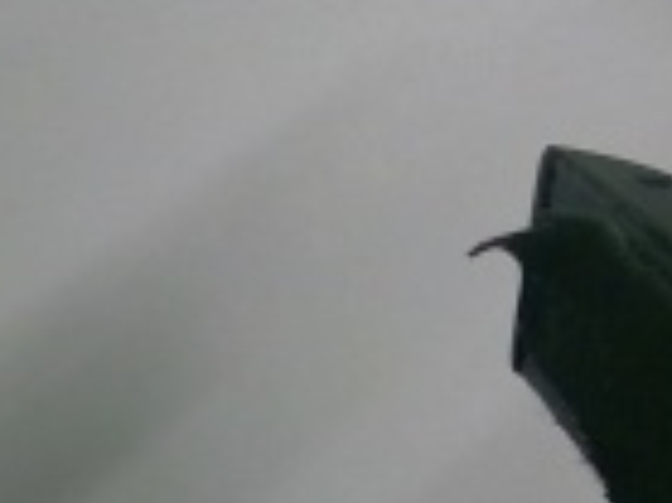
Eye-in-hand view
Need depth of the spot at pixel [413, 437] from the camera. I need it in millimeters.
166 millimetres
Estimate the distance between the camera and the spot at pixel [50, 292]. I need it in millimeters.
151 millimetres
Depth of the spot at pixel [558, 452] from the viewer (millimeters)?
174 millimetres
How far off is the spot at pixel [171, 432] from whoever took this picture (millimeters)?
152 millimetres
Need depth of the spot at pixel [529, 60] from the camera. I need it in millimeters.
191 millimetres
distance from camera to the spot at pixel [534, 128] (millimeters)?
188 millimetres
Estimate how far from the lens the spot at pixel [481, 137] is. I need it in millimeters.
184 millimetres
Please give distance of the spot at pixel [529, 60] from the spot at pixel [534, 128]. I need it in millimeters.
13 millimetres
